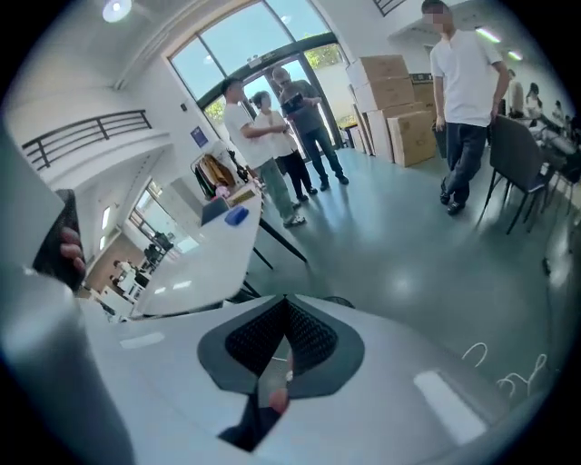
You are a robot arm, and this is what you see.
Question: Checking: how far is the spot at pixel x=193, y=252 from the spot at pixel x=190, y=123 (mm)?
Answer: They're about 3264 millimetres apart.

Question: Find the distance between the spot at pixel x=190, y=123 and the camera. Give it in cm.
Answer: I'd estimate 216.6 centimetres.

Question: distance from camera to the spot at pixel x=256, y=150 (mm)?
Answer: I'd say 1164 millimetres.

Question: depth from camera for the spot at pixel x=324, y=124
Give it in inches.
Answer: Roughly 54.9 inches from the viewpoint.

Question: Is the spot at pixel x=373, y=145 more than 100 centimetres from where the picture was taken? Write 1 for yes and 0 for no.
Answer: 1

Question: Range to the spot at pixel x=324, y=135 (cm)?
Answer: Roughly 144.6 centimetres from the viewpoint.

